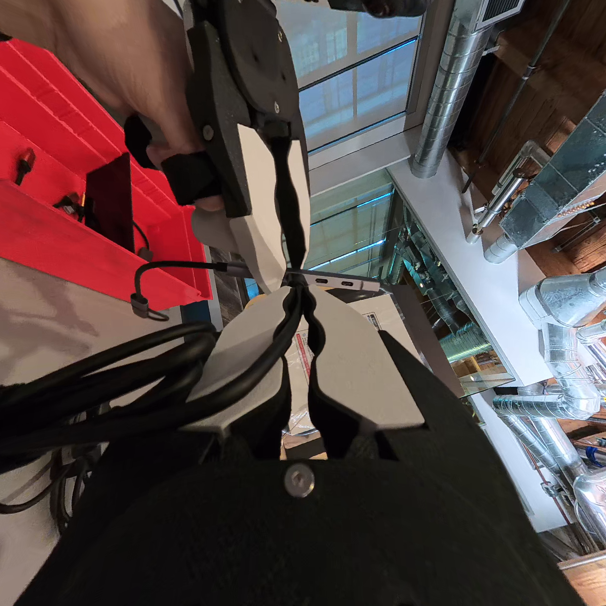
Range to the surface at (577, 295)? Report lengths in centimeters. Answer in a sentence.
That's 196.1 cm.
distance camera the surface at (440, 313)
Report lengths in centimeters. Tell me briefly.
Somewhere near 429.1 cm.
What's the depth to the surface at (410, 84)? Report lengths in centimeters. Answer in a sentence.
I'd say 287.2 cm.
Is the surface at (86, 572) less than 8 cm from the camera?
yes
